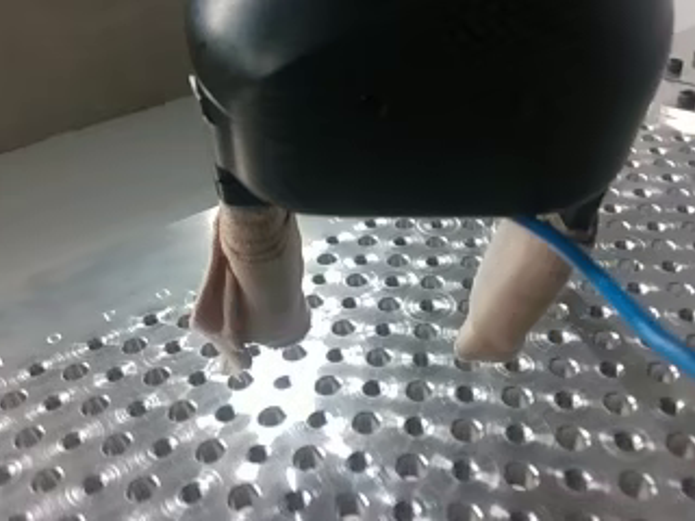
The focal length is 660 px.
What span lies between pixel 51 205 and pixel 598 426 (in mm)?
2029

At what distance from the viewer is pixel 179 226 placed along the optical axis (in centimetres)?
29.6

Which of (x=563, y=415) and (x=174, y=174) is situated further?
(x=174, y=174)

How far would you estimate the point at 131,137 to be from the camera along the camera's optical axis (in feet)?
7.669

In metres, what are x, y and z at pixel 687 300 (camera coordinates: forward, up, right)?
(0.223, -0.014, 0.115)

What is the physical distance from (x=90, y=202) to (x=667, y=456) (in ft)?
6.489

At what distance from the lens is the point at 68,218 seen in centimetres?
188.6

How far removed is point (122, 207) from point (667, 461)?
1900 mm

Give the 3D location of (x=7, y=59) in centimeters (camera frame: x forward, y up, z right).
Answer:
(219.7, 65.5, -110.9)

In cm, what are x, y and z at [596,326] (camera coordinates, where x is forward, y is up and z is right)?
(21.5, -2.2, 8.1)

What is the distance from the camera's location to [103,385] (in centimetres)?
21.3

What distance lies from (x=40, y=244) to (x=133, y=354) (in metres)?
1.733

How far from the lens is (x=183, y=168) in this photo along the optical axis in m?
2.056

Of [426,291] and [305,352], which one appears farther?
[426,291]

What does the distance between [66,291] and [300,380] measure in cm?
11.2

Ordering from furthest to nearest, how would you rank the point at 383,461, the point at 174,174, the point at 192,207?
1. the point at 174,174
2. the point at 192,207
3. the point at 383,461

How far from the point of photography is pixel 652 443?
0.572 feet

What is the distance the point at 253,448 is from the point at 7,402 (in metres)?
0.085

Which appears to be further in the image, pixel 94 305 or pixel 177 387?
pixel 94 305

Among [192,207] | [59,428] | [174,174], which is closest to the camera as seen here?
[59,428]

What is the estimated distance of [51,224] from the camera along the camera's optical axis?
186.4 cm

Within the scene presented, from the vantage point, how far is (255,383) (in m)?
0.208

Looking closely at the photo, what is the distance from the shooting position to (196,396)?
205 mm
